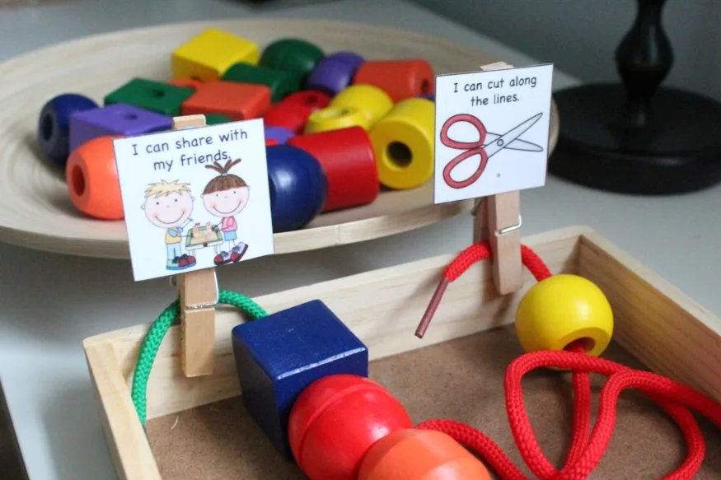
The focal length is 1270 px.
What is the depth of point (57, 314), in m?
0.404
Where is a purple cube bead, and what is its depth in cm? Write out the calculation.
Pixel: (114, 123)
Edge pixels: (70, 128), (170, 117)
Apparent size = √((170 - 70)² + (128 - 117)²) = 101 px
Physical size ≈ 3.6 cm
Depth = focal length · physical size / apparent size = 1270 · 3.6 / 101 = 45.3 cm
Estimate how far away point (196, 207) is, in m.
0.333
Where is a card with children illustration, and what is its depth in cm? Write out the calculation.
Pixel: (195, 198)
Edge pixels: (129, 237), (264, 156)
Apparent size = √((264 - 129)² + (237 - 156)²) = 157 px
Physical size ≈ 4.1 cm
Depth = focal length · physical size / apparent size = 1270 · 4.1 / 157 = 33.2 cm
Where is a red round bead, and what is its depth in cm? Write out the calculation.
Pixel: (341, 429)
Edge pixels: (309, 477), (374, 381)
Apparent size = √((374 - 309)² + (477 - 381)²) = 116 px
Physical size ≈ 2.9 cm
Depth = focal length · physical size / apparent size = 1270 · 2.9 / 116 = 31.8 cm
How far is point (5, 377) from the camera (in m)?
0.373
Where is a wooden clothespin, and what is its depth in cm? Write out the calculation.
Pixel: (198, 297)
Edge pixels: (190, 115), (201, 374)
Apparent size = √((201 - 190)² + (374 - 115)²) = 259 px
Physical size ≈ 7.0 cm
Depth = focal length · physical size / apparent size = 1270 · 7.0 / 259 = 34.3 cm
